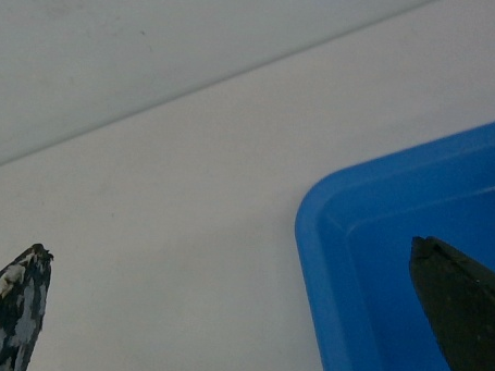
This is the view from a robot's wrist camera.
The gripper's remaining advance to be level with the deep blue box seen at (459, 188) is 0.120 metres.
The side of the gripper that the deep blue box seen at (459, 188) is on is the right.
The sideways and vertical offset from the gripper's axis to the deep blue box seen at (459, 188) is 0.137 metres right and 0.065 metres down.
